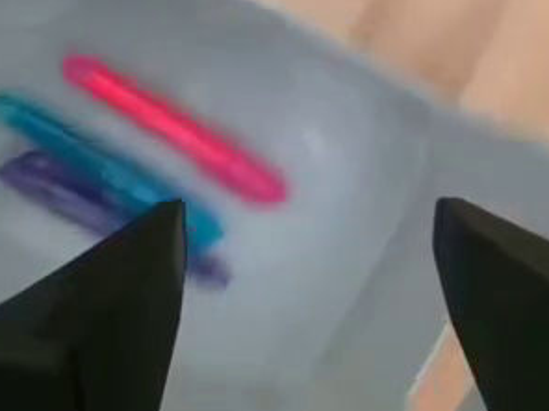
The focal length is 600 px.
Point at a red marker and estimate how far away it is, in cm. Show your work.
Pixel: (173, 130)
Endpoints: (69, 58), (282, 200)
Apparent size = sqrt((282 - 69)^2 + (200 - 58)^2) = 256 px
Actual size ≈ 8.7 cm
Depth = focal length * actual size / apparent size = 600 * 8.7 / 256 = 20.4 cm
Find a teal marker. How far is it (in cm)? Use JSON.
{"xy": [80, 150], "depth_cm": 19.6}
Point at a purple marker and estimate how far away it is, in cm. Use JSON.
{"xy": [75, 195], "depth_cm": 19.9}
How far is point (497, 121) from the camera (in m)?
0.233
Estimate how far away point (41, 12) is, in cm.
18.9
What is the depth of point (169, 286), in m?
0.091
